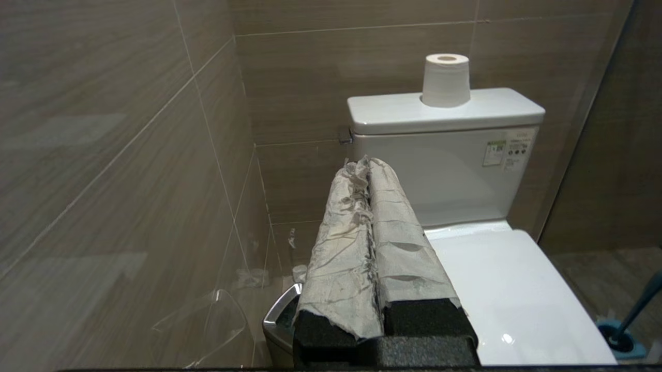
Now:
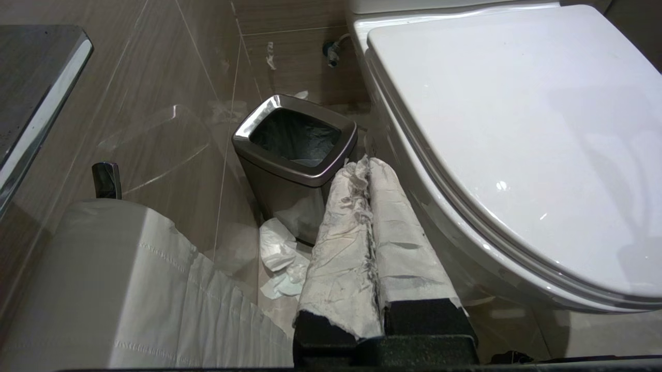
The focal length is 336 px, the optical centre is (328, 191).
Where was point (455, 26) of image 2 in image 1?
[429, 248]
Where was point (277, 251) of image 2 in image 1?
out of view
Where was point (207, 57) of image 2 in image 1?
[248, 258]
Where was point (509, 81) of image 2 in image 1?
[467, 300]
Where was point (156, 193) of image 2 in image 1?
out of view
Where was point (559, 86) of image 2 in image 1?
[503, 304]
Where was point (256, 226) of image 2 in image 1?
out of view
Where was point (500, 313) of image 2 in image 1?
out of view
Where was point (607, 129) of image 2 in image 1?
[539, 345]
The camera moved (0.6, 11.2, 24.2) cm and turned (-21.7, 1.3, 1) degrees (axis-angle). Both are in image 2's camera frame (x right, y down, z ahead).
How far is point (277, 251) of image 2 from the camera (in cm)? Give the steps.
In image 1: out of view, so can't triangulate
Estimated depth ≈ 83.7 cm
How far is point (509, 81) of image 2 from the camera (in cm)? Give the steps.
In image 1: (467, 300)
Lens distortion: small
Corrected for the turn = (467, 300) rotated by (21.7, -1.3, -1) degrees = (453, 167)
Disparity in y = 167 - 81 = 86 px
Pixels from centre = 167 - 191 = -24 px
Depth = (focal length * move down - pixels from centre * move ahead) / disparity = (336 * 11.2 - (-24) * 24.2) / 86 = (3763.2 - (-580.8)) / 86 = 4344 / 86 = 50.5 cm
